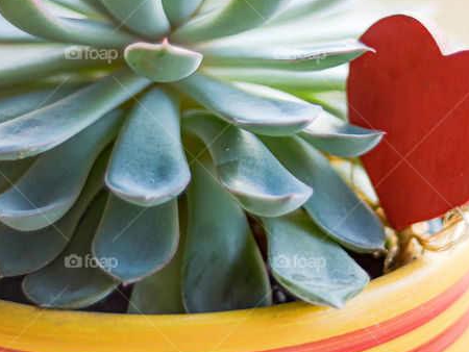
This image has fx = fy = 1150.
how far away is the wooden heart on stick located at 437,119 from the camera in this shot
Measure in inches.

About 8.6 inches.

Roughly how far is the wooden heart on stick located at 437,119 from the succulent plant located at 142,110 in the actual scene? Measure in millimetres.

roughly 56 millimetres

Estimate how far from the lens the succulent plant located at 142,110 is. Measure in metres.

0.218 metres.

